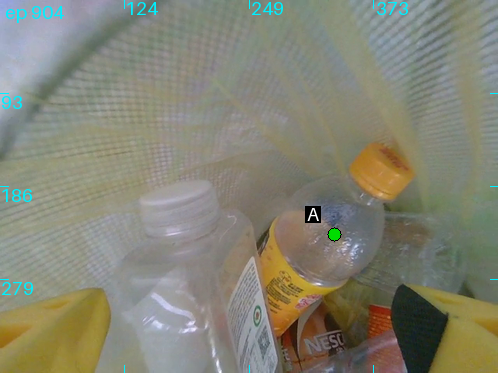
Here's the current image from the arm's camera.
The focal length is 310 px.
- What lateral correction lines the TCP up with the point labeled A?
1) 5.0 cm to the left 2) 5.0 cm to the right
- 2
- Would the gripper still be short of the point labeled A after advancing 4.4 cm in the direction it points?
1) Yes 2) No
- 1
